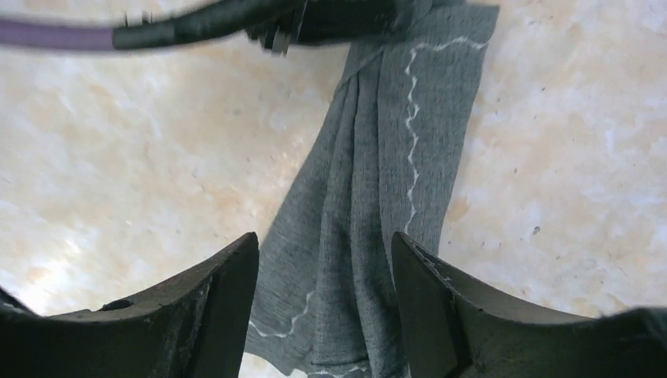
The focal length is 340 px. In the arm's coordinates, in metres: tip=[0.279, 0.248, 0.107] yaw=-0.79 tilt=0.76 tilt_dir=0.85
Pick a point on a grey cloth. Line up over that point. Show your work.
Grey cloth: at (371, 189)
Going straight down, the gripper lands at: (333, 212)
Offset right in the image ≈ 0.024 m
Offset up in the image ≈ 0.016 m
Image right, in the arm's axes = (cos(yaw), sin(yaw)) = (cos(-0.79), sin(-0.79)) = (0.704, -0.710)
Image up, in the arm's axes = (-sin(yaw), cos(yaw)) = (0.710, 0.704)
Move = offset right × image right + offset up × image up = 0.024 × (0.704, -0.710) + 0.016 × (0.710, 0.704) = (0.028, -0.006) m
New position = tip + move = (0.279, 0.248) + (0.028, -0.006) = (0.307, 0.242) m
Length of the move = √(0.028² + (-0.006)²) = 0.029 m
Lined up to begin with (within 0.02 m)? 0.029 ≥ 0.02, so no
